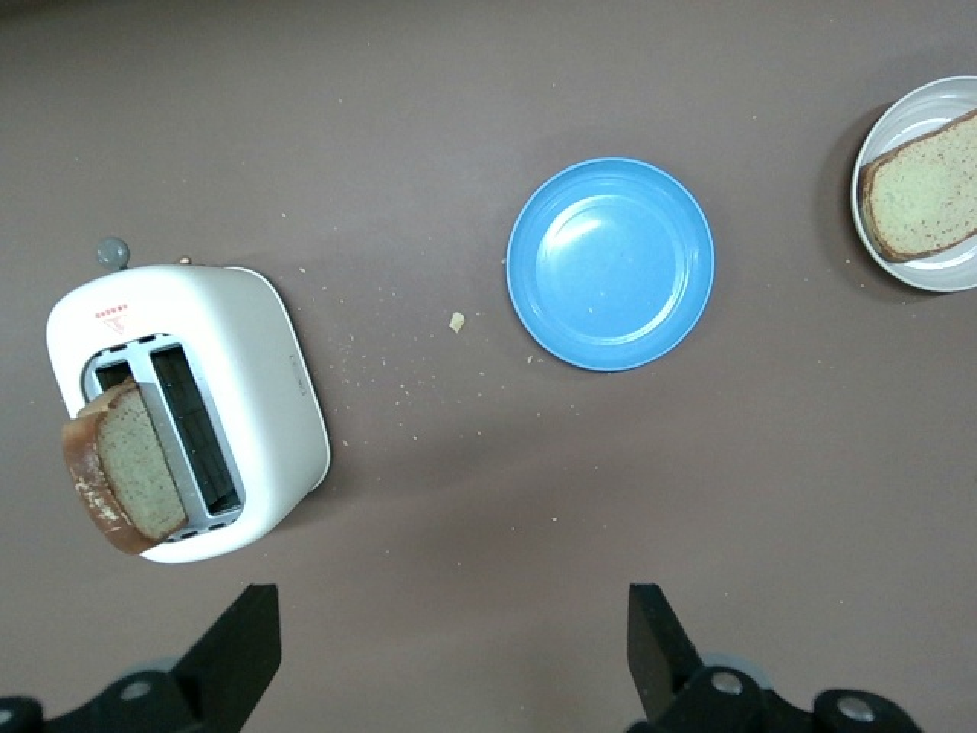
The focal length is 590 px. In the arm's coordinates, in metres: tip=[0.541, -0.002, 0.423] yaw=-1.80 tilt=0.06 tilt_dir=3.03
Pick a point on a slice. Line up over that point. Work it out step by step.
Slice: pixel (113, 451)
Spot straight below the gripper: (480, 369)
Gap right in the image ≈ -0.232 m
Gap up in the image ≈ -0.015 m
Image right, in the arm's axes = (cos(yaw), sin(yaw)) = (cos(-1.80), sin(-1.80)) = (-0.227, -0.974)
Image up, in the arm's axes = (-sin(yaw), cos(yaw)) = (0.974, -0.227)
Move = gap right × image right + gap up × image up = -0.232 × (-0.227, -0.974) + (-0.015) × (0.974, -0.227) = (0.038, 0.229) m
Target = tip + move = (0.541, -0.002) + (0.038, 0.229) = (0.579, 0.227) m
Length of the move = √(0.038² + 0.229²) = 0.232 m
Lined up before the move (within 0.02 m)? 0.232 ≥ 0.02, so no
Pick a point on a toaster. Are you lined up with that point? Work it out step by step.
Toaster: pixel (205, 339)
Spot straight below the gripper: (480, 369)
Gap right in the image ≈ -0.194 m
Gap up in the image ≈ 0.050 m
Image right, in the arm's axes = (cos(yaw), sin(yaw)) = (cos(-1.80), sin(-1.80)) = (-0.227, -0.974)
Image up, in the arm's axes = (-sin(yaw), cos(yaw)) = (0.974, -0.227)
Move = gap right × image right + gap up × image up = -0.194 × (-0.227, -0.974) + 0.050 × (0.974, -0.227) = (0.093, 0.178) m
Target = tip + move = (0.541, -0.002) + (0.093, 0.178) = (0.634, 0.176) m
Length of the move = √(0.093² + 0.178²) = 0.201 m
Lined up (within 0.02 m)? 0.201 ≥ 0.02, so no
